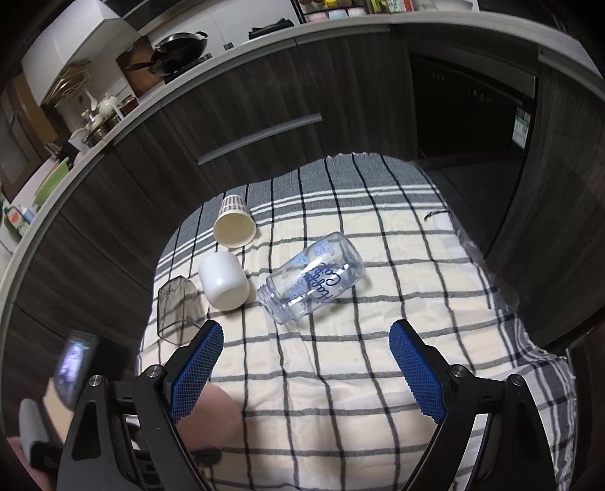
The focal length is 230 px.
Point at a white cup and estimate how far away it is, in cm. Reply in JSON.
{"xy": [225, 285], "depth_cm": 29.0}
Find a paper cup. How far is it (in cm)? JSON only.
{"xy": [234, 230], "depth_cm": 38.1}
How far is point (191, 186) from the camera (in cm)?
101.8
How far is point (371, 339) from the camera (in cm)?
25.0
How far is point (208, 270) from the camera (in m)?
0.303
